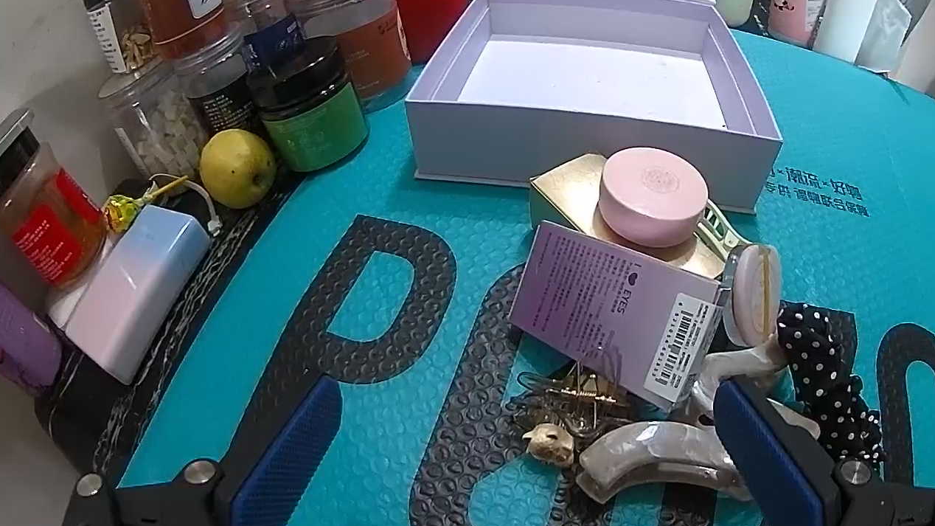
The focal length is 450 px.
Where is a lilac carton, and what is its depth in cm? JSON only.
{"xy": [637, 319], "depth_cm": 16.6}
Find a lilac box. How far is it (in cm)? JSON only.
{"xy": [592, 39], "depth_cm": 41.2}
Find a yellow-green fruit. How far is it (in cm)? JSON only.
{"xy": [236, 158], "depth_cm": 25.3}
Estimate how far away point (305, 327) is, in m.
0.218
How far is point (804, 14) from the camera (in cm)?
42.3
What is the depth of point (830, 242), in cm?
24.9
